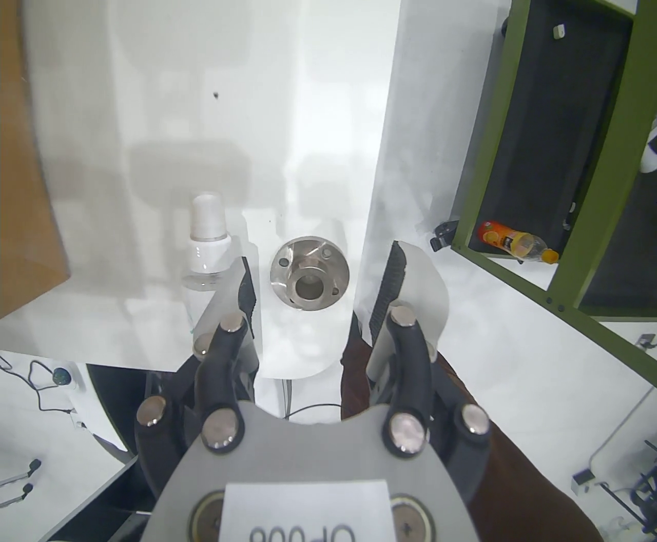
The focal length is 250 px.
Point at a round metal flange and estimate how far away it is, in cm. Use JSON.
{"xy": [309, 275], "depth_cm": 15.8}
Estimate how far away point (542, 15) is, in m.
0.476
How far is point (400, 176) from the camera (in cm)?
71.3
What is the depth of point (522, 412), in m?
1.122
